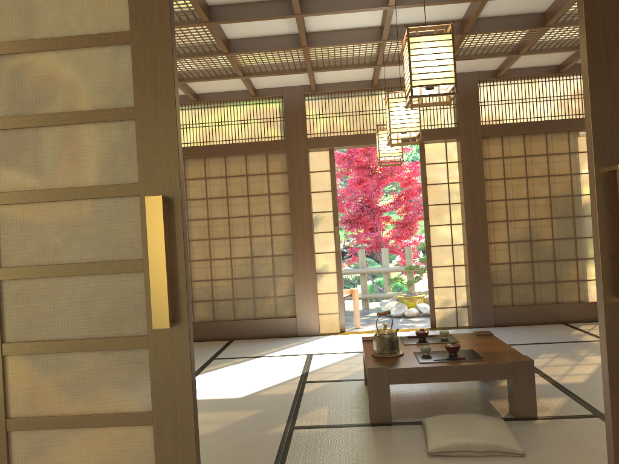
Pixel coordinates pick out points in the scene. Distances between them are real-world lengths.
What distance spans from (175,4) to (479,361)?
328cm

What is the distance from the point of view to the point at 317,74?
6018mm

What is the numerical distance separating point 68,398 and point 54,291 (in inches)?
10.1

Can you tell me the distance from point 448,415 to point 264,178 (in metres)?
4.02

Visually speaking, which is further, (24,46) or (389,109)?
(389,109)

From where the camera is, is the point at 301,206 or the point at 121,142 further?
the point at 301,206

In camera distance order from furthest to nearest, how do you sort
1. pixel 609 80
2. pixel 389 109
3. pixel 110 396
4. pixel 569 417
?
pixel 389 109, pixel 569 417, pixel 110 396, pixel 609 80

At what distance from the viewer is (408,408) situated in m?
3.55

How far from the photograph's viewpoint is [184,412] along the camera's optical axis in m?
1.25

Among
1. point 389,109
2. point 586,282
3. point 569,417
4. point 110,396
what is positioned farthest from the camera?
point 586,282

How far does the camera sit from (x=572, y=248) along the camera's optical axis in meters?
6.28

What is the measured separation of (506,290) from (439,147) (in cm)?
188

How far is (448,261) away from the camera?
6474 mm

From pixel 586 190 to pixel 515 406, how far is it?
3.95 m

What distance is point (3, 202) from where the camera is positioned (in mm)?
1283

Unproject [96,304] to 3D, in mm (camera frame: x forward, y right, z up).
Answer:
(1272, -506, -173)

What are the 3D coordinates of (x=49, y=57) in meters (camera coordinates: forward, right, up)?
(1.28, -0.62, 0.42)

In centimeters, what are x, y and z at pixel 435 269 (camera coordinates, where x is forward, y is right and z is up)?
(648, 152, -45)

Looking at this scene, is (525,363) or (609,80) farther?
(525,363)

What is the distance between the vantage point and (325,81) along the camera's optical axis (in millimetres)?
6320

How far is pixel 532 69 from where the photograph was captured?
6.23 m

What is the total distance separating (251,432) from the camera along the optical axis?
3283mm

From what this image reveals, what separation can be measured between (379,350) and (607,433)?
242 cm
